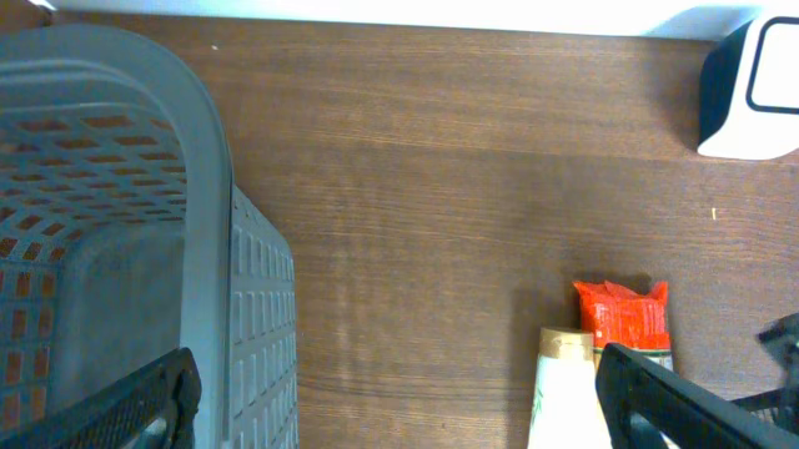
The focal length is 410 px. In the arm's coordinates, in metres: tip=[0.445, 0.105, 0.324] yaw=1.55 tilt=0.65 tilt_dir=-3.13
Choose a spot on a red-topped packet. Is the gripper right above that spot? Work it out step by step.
Red-topped packet: at (622, 316)
Where the gripper would land: (407, 319)
Gap right in the picture ≈ 0.204 m
Gap up in the picture ≈ 0.007 m
Picture right, in the arm's axes = (cos(yaw), sin(yaw)) = (cos(1.55), sin(1.55)) = (0.021, 1.000)
Picture up, in the arm's axes = (-sin(yaw), cos(yaw)) = (-1.000, 0.021)
Move = gap right * picture right + gap up * picture up = 0.204 * (0.021, 1.000) + 0.007 * (-1.000, 0.021) = (-0.003, 0.204) m
Goal = tip + move = (0.445, 0.105) + (-0.003, 0.204) = (0.442, 0.309) m
Length of the move = sqrt((-0.003)^2 + 0.204^2) = 0.204 m
Lined up (within 0.02 m)? 0.204 >= 0.02, so no
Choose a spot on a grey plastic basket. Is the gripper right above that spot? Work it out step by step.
Grey plastic basket: at (147, 263)
Where the gripper would land: (407, 319)
Gap right in the picture ≈ -0.278 m
Gap up in the picture ≈ 0.055 m
Picture right, in the arm's axes = (cos(yaw), sin(yaw)) = (cos(1.55), sin(1.55)) = (0.021, 1.000)
Picture up, in the arm's axes = (-sin(yaw), cos(yaw)) = (-1.000, 0.021)
Move = gap right * picture right + gap up * picture up = -0.278 * (0.021, 1.000) + 0.055 * (-1.000, 0.021) = (-0.061, -0.277) m
Goal = tip + move = (0.445, 0.105) + (-0.061, -0.277) = (0.384, -0.172) m
Length of the move = sqrt((-0.061)^2 + (-0.277)^2) = 0.284 m
Lined up (within 0.02 m)? 0.284 >= 0.02, so no
